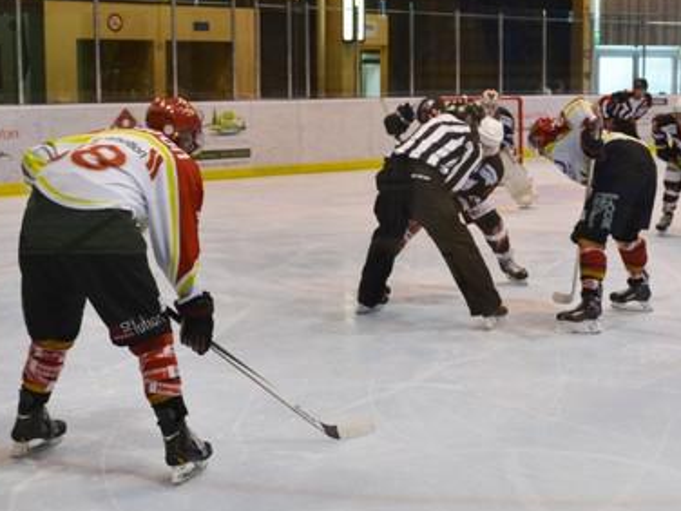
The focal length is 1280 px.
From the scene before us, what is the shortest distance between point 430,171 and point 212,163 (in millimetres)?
7978

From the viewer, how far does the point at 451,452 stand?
13.3 ft

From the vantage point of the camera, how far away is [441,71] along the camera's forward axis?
17.6 meters

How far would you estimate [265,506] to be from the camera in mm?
3526

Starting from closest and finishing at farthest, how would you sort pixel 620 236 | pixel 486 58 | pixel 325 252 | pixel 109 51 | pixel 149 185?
pixel 149 185
pixel 620 236
pixel 325 252
pixel 109 51
pixel 486 58

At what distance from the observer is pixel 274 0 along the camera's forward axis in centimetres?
1757

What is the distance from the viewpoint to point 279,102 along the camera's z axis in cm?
1450

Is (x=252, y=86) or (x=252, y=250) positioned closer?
(x=252, y=250)

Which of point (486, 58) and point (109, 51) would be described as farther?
point (486, 58)

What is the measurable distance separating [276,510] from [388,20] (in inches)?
579

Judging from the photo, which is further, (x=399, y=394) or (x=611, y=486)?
(x=399, y=394)

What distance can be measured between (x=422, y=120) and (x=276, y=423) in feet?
9.76

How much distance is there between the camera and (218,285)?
724 cm

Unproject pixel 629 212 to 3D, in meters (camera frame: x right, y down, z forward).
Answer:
(1.35, -0.20, 6.02)

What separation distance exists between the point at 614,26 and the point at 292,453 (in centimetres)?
1809

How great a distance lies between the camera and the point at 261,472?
3.84 meters

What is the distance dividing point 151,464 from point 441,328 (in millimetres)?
2408

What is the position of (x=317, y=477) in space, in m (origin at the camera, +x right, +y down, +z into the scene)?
(-0.07, 0.65, 3.79)

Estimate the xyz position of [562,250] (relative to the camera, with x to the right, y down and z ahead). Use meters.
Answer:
(1.48, -0.03, 8.59)

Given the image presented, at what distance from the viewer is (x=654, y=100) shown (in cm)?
1789

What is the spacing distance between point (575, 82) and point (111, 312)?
692 inches

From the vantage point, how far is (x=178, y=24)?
14.6 meters

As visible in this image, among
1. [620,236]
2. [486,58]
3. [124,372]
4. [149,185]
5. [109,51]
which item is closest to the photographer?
[149,185]
